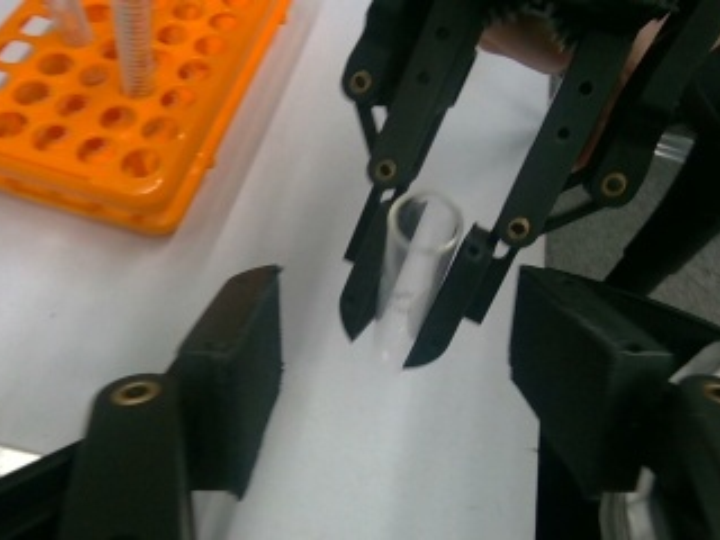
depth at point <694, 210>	44 cm
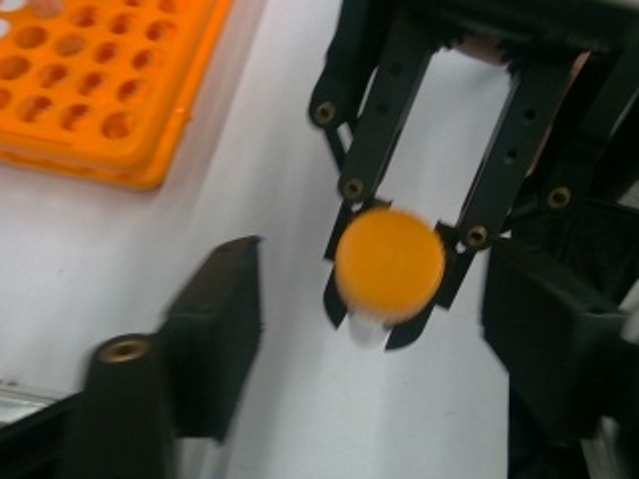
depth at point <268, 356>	23 cm
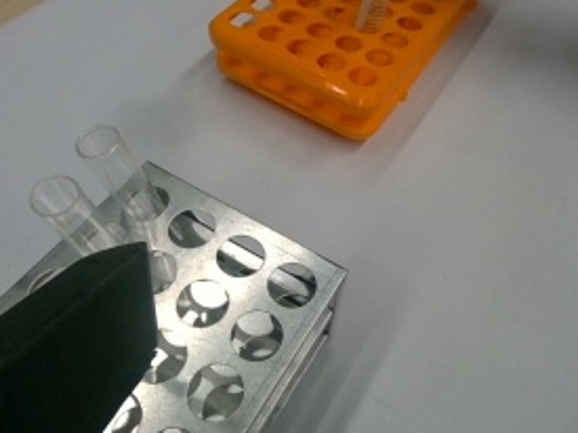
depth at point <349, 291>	25 cm
